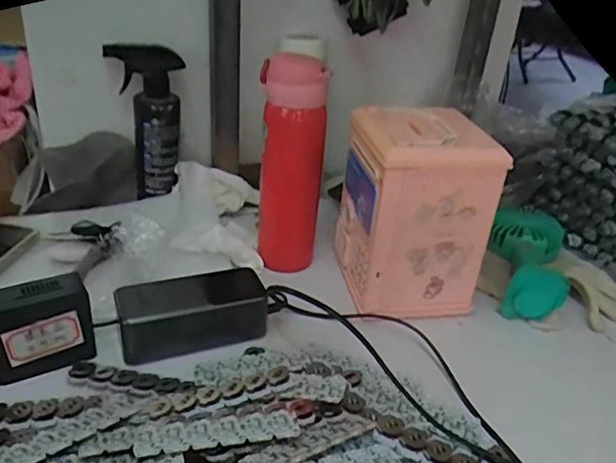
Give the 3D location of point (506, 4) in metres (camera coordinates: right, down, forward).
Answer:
(0.293, -0.334, 0.823)

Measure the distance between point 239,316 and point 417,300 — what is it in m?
0.184

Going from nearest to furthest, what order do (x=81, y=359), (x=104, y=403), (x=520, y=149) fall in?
1. (x=104, y=403)
2. (x=81, y=359)
3. (x=520, y=149)

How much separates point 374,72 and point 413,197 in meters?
0.395

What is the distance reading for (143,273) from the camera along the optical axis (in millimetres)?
511

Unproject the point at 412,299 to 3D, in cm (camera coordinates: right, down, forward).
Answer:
(10.6, 6.9, 56.8)

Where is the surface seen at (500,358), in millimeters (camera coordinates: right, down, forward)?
(185, 122, 538)

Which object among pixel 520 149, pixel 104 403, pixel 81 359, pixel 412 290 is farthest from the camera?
pixel 520 149

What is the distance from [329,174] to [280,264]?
29.1 centimetres

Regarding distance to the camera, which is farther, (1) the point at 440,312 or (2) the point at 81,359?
(1) the point at 440,312

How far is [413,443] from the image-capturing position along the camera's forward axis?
39.3cm

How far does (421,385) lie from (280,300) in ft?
0.512

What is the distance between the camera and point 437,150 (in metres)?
0.498

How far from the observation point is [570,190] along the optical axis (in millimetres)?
750

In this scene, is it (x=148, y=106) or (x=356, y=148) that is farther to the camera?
(x=148, y=106)

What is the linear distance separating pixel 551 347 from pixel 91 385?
436 mm

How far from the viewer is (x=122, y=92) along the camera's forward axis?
2.313 ft

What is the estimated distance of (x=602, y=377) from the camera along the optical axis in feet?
1.743

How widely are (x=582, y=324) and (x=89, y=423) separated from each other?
491 mm

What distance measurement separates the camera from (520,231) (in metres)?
0.677

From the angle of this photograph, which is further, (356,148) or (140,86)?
(140,86)

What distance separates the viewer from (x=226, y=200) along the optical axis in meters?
0.738

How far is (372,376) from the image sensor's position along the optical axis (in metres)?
0.489
